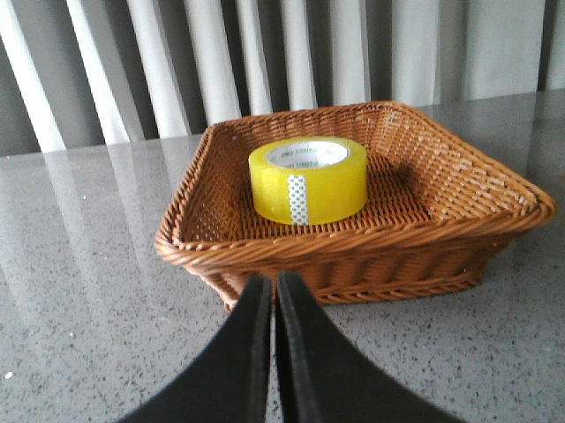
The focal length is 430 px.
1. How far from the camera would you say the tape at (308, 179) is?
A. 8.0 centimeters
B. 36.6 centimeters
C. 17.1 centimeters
B
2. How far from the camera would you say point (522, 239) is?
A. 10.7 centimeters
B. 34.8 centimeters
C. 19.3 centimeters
B
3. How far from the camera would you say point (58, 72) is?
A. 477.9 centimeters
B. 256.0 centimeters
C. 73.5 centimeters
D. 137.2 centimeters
C
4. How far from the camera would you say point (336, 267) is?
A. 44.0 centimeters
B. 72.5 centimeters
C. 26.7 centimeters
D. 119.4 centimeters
C
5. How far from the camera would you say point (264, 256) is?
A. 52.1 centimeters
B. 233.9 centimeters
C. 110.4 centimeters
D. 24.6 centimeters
D
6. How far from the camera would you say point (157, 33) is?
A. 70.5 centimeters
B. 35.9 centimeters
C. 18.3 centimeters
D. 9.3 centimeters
A
